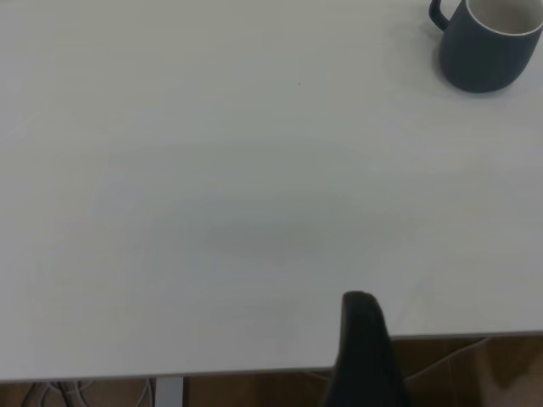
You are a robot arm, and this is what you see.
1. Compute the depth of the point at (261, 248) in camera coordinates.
Close to 491 millimeters.
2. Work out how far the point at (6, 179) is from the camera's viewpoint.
518 millimeters from the camera.
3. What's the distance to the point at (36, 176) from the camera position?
520 millimeters.
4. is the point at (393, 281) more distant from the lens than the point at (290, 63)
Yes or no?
No
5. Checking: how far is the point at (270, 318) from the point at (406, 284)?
That's roughly 129 millimeters.
